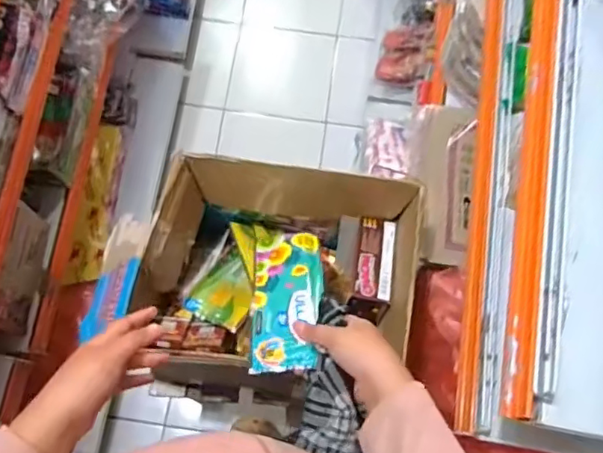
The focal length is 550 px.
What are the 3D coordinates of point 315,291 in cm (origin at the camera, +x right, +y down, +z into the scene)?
(1.6, 8.0, 64.9)

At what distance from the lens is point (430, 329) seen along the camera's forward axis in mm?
833

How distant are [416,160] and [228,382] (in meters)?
0.518

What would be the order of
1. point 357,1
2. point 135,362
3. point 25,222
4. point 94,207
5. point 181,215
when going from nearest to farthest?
point 135,362, point 181,215, point 25,222, point 94,207, point 357,1

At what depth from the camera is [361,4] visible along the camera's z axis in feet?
5.678

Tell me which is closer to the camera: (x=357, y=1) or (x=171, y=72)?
(x=171, y=72)

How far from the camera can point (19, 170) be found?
93.9cm

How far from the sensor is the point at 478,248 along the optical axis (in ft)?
2.478

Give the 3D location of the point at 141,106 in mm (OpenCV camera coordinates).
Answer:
(-432, -315, 1490)

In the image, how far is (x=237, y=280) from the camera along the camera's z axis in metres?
0.822

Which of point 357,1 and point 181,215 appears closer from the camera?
point 181,215

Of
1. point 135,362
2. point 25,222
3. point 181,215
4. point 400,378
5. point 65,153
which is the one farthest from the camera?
point 65,153

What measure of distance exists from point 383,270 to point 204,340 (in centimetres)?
26.6

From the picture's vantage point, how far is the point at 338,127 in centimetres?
158.6

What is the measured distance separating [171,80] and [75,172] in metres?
0.470

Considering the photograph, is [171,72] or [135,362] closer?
[135,362]

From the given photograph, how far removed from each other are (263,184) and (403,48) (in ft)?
3.067

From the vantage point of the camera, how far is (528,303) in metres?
0.523

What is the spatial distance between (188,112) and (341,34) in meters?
0.516

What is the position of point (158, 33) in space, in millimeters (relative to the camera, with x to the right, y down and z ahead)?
(-387, -510, 1512)

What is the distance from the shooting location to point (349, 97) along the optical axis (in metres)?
1.604

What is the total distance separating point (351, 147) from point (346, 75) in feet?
0.735

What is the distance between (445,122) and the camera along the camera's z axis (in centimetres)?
95.0
